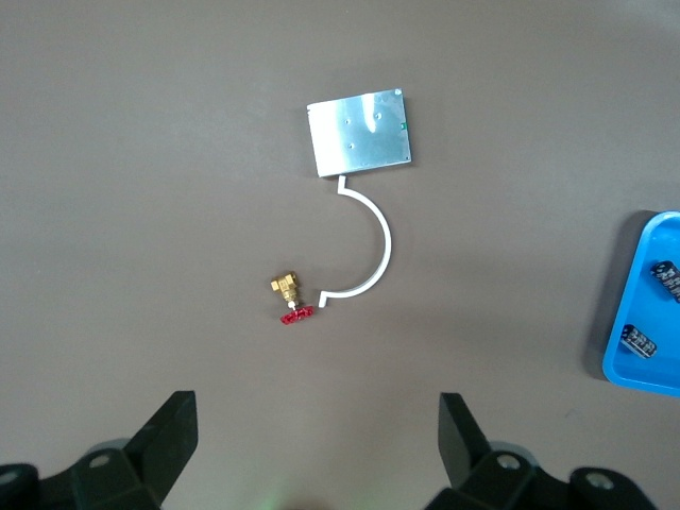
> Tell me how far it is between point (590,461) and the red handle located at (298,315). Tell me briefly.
About 532 mm, straight-line.
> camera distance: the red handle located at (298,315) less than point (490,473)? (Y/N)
N
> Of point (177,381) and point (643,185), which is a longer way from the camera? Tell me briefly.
It's point (177,381).
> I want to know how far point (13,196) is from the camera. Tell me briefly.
I'd estimate 646 mm.
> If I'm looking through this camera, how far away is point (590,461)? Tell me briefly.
It's about 664 mm away.
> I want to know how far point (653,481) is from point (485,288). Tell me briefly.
About 428 mm apart.
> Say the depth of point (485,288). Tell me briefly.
It's about 627 mm away.
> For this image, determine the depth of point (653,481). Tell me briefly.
Its depth is about 663 mm.
